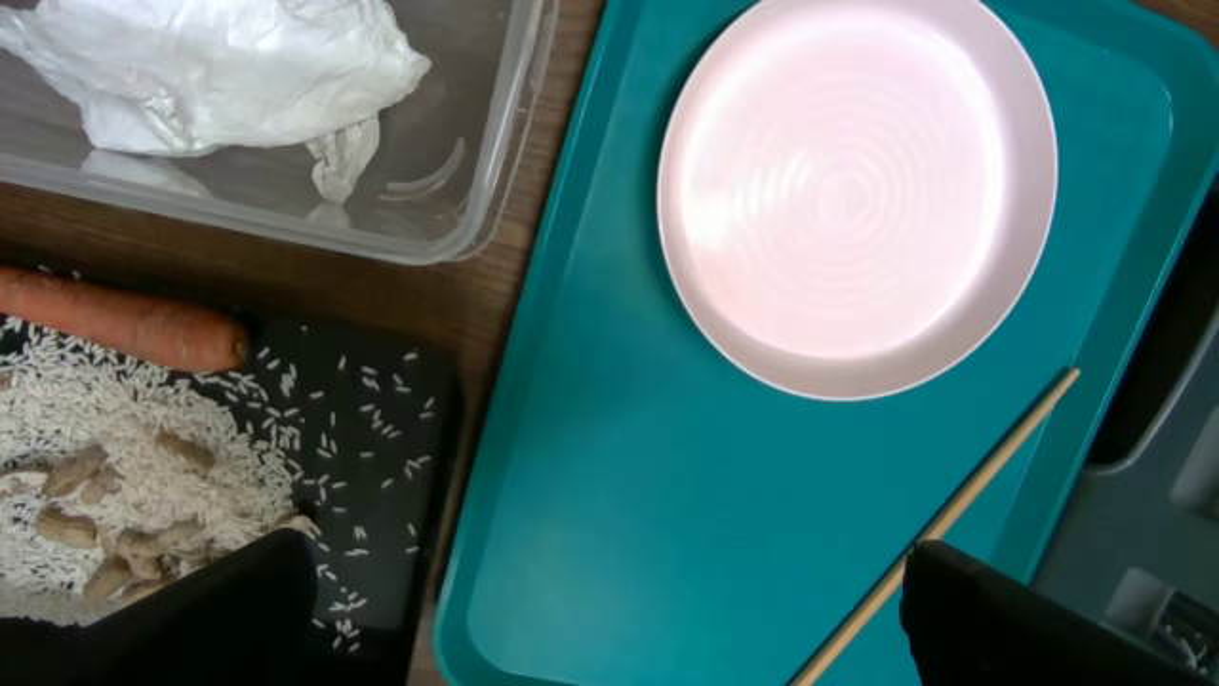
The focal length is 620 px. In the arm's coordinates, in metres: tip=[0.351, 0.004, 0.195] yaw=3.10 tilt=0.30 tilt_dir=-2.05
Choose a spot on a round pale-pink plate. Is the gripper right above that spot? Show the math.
Round pale-pink plate: at (861, 155)
Spot straight below the gripper: (553, 340)
Gap right in the picture ≈ 0.142 m
Gap up in the picture ≈ 0.087 m
Picture right, in the arm's axes = (cos(yaw), sin(yaw)) = (cos(3.10), sin(3.10)) = (-0.999, 0.042)
Picture up, in the arm's axes = (-sin(yaw), cos(yaw)) = (-0.042, -0.999)
Move = gap right · picture right + gap up · picture up = 0.142 · (-0.999, 0.042) + 0.087 · (-0.042, -0.999) = (-0.146, -0.081) m
Target = tip + move = (0.351, 0.004) + (-0.146, -0.081) = (0.205, -0.077) m
Length of the move = √((-0.146)² + (-0.081)²) = 0.167 m
Lined up (within 0.02 m)? 0.167 ≥ 0.02, so no
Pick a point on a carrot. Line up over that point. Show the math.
Carrot: at (166, 332)
Spot straight below the gripper: (553, 340)
Gap right in the picture ≈ -0.155 m
Gap up in the picture ≈ 0.010 m
Picture right, in the arm's axes = (cos(yaw), sin(yaw)) = (cos(3.10), sin(3.10)) = (-0.999, 0.042)
Picture up, in the arm's axes = (-sin(yaw), cos(yaw)) = (-0.042, -0.999)
Move = gap right · picture right + gap up · picture up = -0.155 · (-0.999, 0.042) + 0.010 · (-0.042, -0.999) = (0.154, -0.017) m
Target = tip + move = (0.351, 0.004) + (0.154, -0.017) = (0.505, -0.013) m
Length of the move = √(0.154² + (-0.017)²) = 0.155 m
Lined up before the move (within 0.02 m)? 0.155 ≥ 0.02, so no
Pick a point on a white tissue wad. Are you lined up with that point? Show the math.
White tissue wad: at (193, 77)
Spot straight below the gripper: (553, 340)
Gap right in the picture ≈ -0.129 m
Gap up in the picture ≈ 0.103 m
Picture right, in the arm's axes = (cos(yaw), sin(yaw)) = (cos(3.10), sin(3.10)) = (-0.999, 0.042)
Picture up, in the arm's axes = (-sin(yaw), cos(yaw)) = (-0.042, -0.999)
Move = gap right · picture right + gap up · picture up = -0.129 · (-0.999, 0.042) + 0.103 · (-0.042, -0.999) = (0.125, -0.108) m
Target = tip + move = (0.351, 0.004) + (0.125, -0.108) = (0.476, -0.104) m
Length of the move = √(0.125² + (-0.108)²) = 0.165 m
Lined up (within 0.02 m)? 0.165 ≥ 0.02, so no
